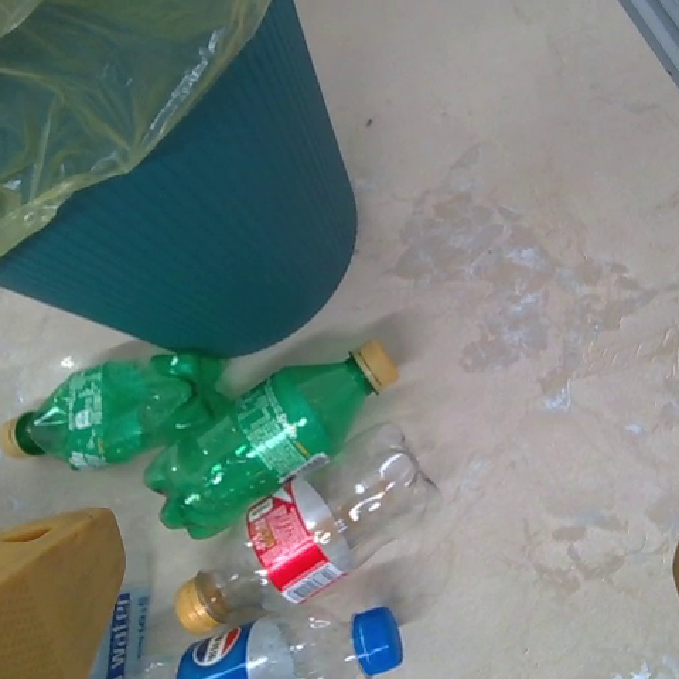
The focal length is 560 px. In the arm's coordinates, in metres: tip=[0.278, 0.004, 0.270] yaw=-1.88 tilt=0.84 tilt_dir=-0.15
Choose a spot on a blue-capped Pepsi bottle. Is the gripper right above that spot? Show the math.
Blue-capped Pepsi bottle: pixel (285, 651)
Going straight down, the gripper lands at: (477, 542)
Gap right in the picture ≈ -0.102 m
Gap up in the picture ≈ -0.055 m
Picture right, in the arm's axes = (cos(yaw), sin(yaw)) = (cos(-1.88), sin(-1.88)) = (-0.304, -0.953)
Picture up, in the arm's axes = (-sin(yaw), cos(yaw)) = (0.953, -0.304)
Move = gap right × picture right + gap up × picture up = -0.102 × (-0.304, -0.953) + (-0.055) × (0.953, -0.304) = (-0.021, 0.114) m
New position = tip + move = (0.278, 0.004) + (-0.021, 0.114) = (0.257, 0.118) m
Length of the move = √((-0.021)² + 0.114²) = 0.116 m
Lined up (within 0.02 m)? 0.116 ≥ 0.02, so no
